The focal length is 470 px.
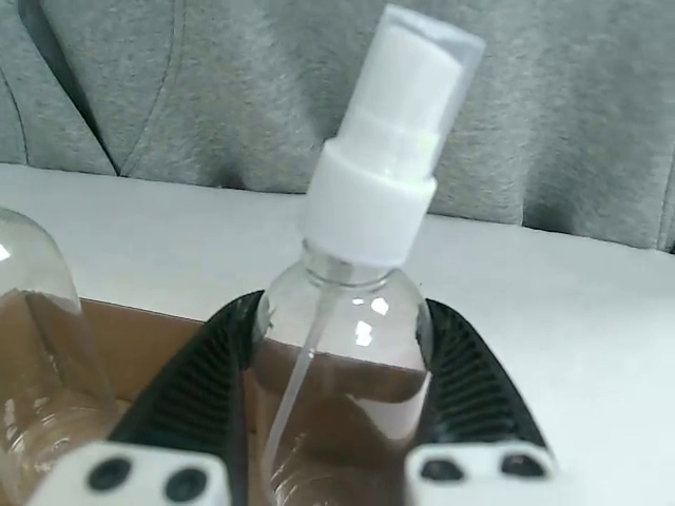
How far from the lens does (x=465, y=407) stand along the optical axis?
0.089 meters

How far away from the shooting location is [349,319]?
101 millimetres

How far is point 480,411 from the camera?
87 millimetres
